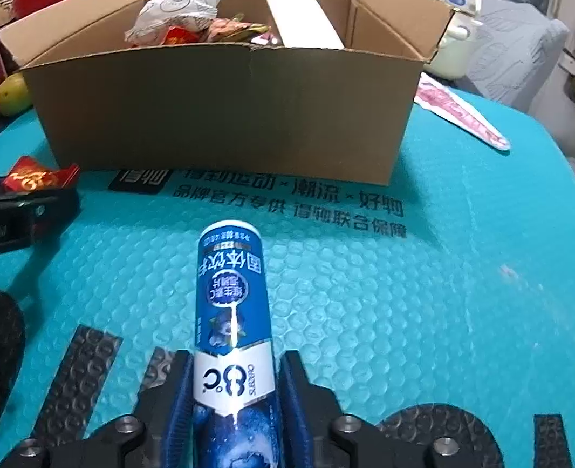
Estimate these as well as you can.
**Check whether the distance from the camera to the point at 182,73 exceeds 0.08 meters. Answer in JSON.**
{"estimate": true}

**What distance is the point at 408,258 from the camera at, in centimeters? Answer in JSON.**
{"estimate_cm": 16.8}

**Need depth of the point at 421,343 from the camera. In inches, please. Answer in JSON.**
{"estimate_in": 5.3}

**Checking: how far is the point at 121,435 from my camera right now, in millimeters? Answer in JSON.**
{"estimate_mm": 61}

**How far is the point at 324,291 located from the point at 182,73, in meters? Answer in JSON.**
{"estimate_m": 0.126}

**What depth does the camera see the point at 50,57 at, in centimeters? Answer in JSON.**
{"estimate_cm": 16.3}

